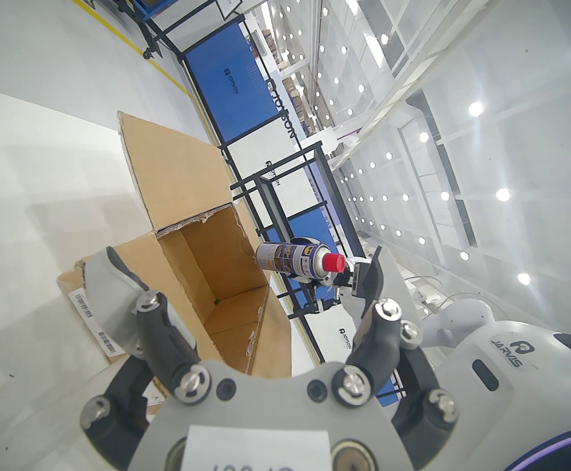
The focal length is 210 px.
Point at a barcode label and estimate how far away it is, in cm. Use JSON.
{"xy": [78, 298], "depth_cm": 24.9}
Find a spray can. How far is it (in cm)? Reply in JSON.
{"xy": [314, 260], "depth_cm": 38.3}
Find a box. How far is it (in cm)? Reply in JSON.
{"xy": [197, 254], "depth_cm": 54.7}
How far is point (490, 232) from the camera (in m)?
3.925
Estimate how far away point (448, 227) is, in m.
4.669
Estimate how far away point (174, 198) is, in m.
0.255
